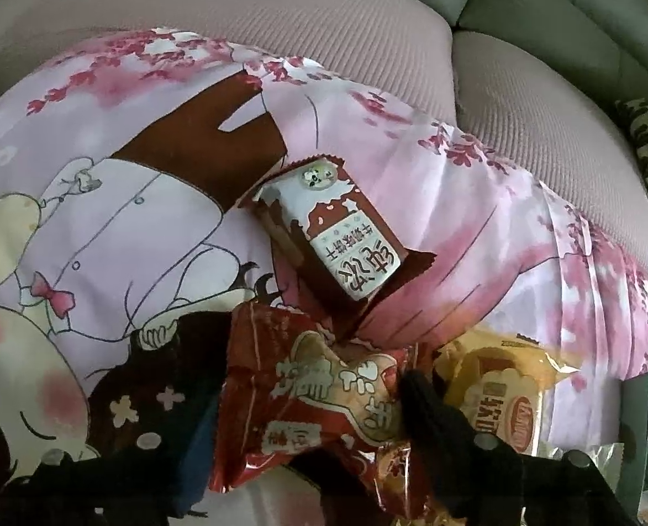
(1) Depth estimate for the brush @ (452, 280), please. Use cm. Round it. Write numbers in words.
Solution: not in frame
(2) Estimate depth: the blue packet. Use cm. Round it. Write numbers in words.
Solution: no blue packet in this image
(3) Give me the depth of the yellow packet. Use cm. Round it. Write numbers in words.
Solution: ten centimetres
(4) Find the depth of the brown-and-white packet. Use cm. Round it. Write numbers in words.
Solution: fourteen centimetres
(5) Estimate the camera's range to the red snack packet @ (315, 407). Use cm. Round it. Write numbers in words.
Solution: nine centimetres
(6) From the camera, how far is the surface at (317, 366)? Use cm. Round it. Write numbers in words.
Solution: ten centimetres
